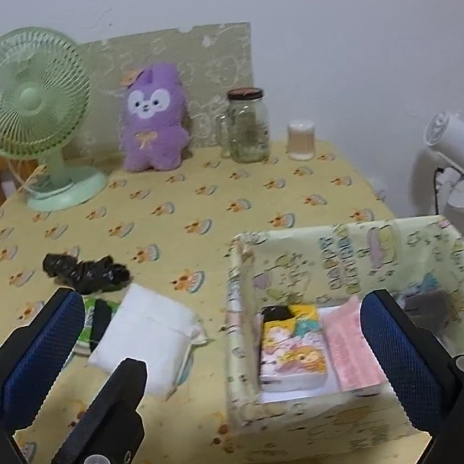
(1) The purple plush — how wide is it in reality?
[1] 5.3 inches
[2] 19.1 inches
[3] 36.2 inches
[4] 10.1 inches
Solution: [1]
(2) In this picture, how far from the camera is the pink pack at pixel (x=349, y=350)?
[1] 1.3 inches
[2] 4.8 inches
[3] 2.5 inches
[4] 9.2 inches
Solution: [4]
(3) quick check: the cartoon tissue pack at pixel (x=292, y=353) or the green desk fan closer to cam?
[1] the cartoon tissue pack
[2] the green desk fan
Solution: [1]
(4) How far does the patterned fabric basket lie from the point of view of this shot?
[1] 3.4 inches
[2] 5.7 inches
Solution: [2]
(5) Looking at this photo, what's the depth of the white folded cloth?
[1] 10.0 inches
[2] 18.7 inches
Solution: [1]
